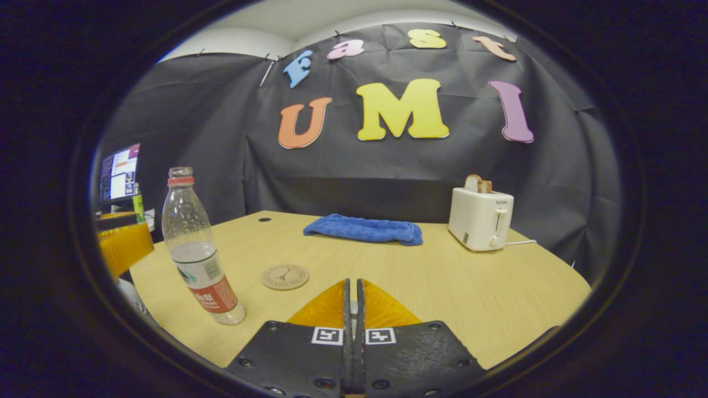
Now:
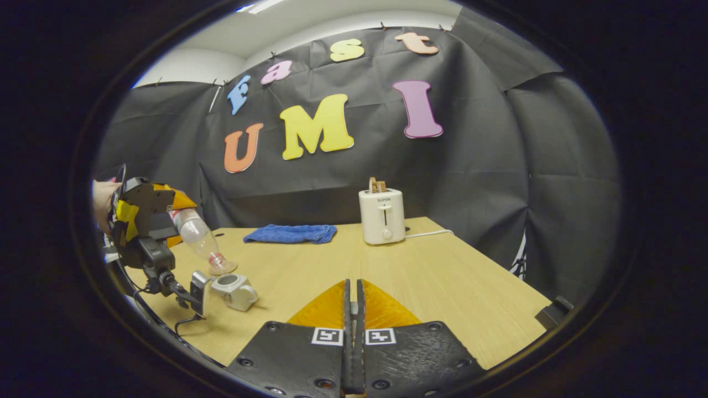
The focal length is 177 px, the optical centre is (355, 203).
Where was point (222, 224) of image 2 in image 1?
[265, 206]
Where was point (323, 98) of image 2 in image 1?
[411, 80]
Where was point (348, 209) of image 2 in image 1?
[433, 206]
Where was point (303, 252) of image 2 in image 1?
[398, 257]
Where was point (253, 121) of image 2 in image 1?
[319, 95]
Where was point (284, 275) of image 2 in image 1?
[394, 293]
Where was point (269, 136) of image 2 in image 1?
[340, 112]
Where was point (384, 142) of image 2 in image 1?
[481, 138]
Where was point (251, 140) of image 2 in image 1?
[316, 115]
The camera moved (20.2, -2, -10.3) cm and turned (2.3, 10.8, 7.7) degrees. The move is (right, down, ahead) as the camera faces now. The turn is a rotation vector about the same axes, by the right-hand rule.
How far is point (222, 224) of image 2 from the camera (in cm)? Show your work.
Same point in image 1: (265, 206)
Lens distortion: too large to triangulate
Depth ≈ 92.9 cm
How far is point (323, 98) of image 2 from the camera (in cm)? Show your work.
Same point in image 1: (411, 80)
Lens distortion: too large to triangulate
Depth ≈ 71.4 cm
